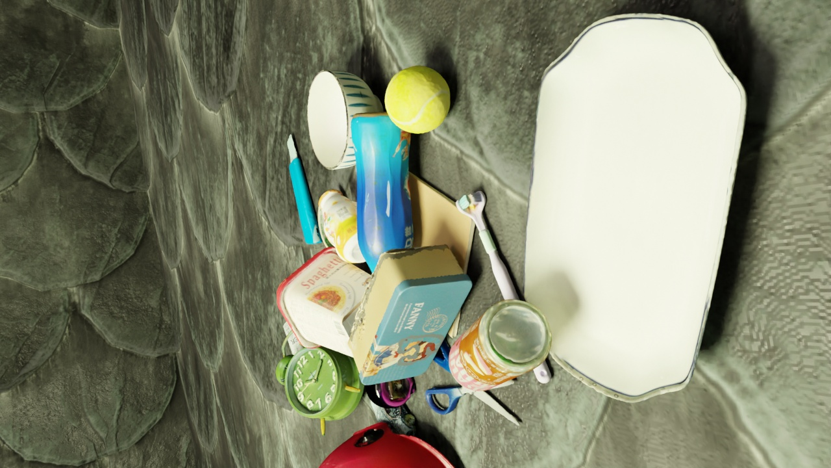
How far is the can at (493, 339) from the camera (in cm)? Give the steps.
Edge pixels: (450, 370), (547, 322)
True size ≈ 9.4 cm
Apparent size = √((547 − 450)² + (370 − 322)²) = 108 px
Focal length ≈ 600 px
Depth = focal length × true size / apparent size = 600 × 9.4 / 108 = 52.2 cm
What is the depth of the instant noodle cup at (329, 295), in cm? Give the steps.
Edge pixels: (332, 247), (309, 347)
True size ≈ 13.1 cm
Apparent size = √((332 − 309)² + (347 − 247)²) = 103 px
Depth = focal length × true size / apparent size = 600 × 13.1 / 103 = 76.3 cm
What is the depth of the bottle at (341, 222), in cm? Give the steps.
Edge pixels: (336, 189), (347, 262)
True size ≈ 9.3 cm
Apparent size = √((347 − 336)² + (262 − 189)²) = 74 px
Depth = focal length × true size / apparent size = 600 × 9.3 / 74 = 75.4 cm
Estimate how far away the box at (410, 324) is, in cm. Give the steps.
Edge pixels: (439, 245), (369, 385)
True size ≈ 16.6 cm
Apparent size = √((439 − 369)² + (385 − 245)²) = 157 px
Depth = focal length × true size / apparent size = 600 × 16.6 / 157 = 63.4 cm
